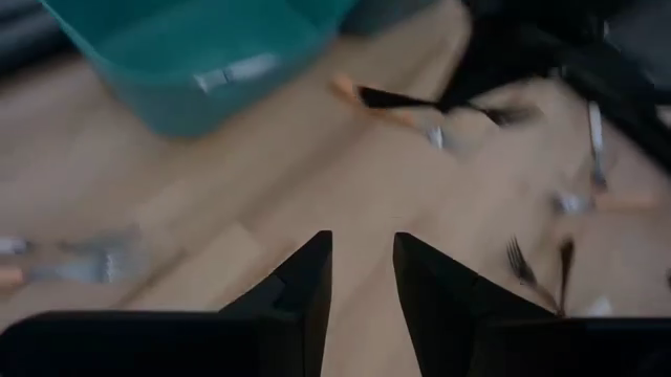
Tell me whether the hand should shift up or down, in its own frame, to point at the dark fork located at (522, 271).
Down.
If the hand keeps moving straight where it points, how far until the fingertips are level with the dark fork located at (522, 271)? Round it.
~25 cm.
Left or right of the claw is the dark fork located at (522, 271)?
Right.
